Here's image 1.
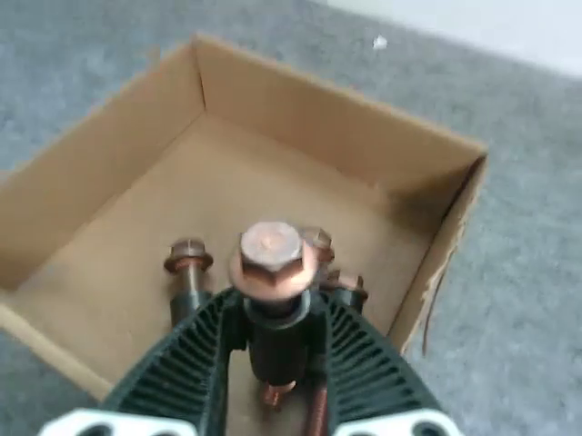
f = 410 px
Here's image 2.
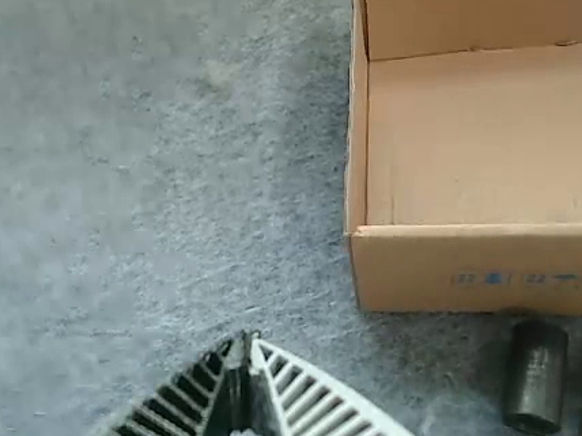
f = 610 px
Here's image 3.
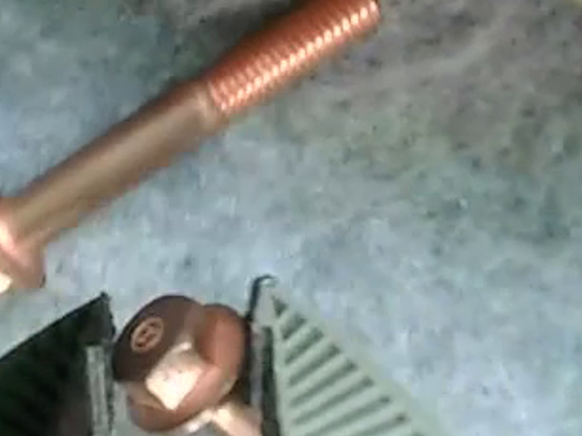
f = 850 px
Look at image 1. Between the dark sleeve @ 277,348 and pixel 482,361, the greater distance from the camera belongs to pixel 482,361.
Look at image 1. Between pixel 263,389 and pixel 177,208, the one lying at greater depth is pixel 177,208.
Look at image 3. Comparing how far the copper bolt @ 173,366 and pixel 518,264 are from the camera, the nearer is the copper bolt @ 173,366.
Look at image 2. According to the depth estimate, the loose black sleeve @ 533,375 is 19.3 cm from the camera.
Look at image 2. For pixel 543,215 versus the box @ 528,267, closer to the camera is the box @ 528,267.
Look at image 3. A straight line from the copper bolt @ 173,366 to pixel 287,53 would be 4.8 cm long.
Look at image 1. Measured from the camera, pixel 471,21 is 28.7 cm away.
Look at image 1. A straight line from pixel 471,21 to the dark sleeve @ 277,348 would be 27.7 cm long.
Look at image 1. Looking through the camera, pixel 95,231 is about 19.5 cm away.
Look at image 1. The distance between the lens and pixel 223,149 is 22.7 cm.
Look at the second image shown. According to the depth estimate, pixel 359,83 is 25.6 cm from the camera.
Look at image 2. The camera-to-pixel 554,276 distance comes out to 19.7 cm.
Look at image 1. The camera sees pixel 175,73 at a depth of 20.4 cm.
